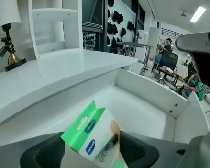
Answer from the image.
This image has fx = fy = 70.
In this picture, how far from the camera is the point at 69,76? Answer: 10.8 centimeters.
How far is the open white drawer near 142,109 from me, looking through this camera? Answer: 23.7 centimeters.
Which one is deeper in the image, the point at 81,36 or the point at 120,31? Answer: The point at 120,31.
